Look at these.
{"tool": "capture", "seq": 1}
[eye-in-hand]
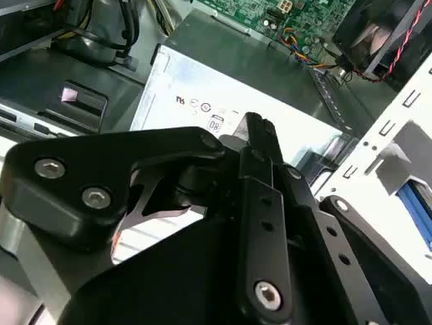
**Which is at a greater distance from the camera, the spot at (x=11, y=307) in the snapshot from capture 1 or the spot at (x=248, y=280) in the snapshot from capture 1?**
the spot at (x=11, y=307) in the snapshot from capture 1

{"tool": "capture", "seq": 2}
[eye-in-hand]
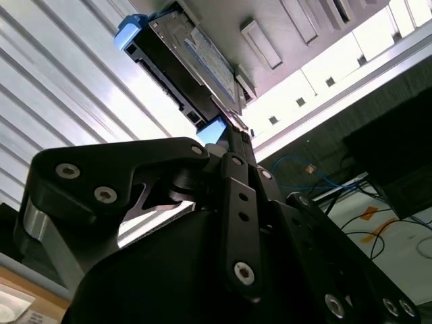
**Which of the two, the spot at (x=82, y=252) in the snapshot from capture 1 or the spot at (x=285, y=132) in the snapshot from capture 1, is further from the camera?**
the spot at (x=285, y=132) in the snapshot from capture 1

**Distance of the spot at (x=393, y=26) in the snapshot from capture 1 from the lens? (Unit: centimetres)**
19 centimetres

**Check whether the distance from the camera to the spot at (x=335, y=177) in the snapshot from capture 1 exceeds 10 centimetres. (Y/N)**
Y

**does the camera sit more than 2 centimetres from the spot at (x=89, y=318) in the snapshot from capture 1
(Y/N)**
Y

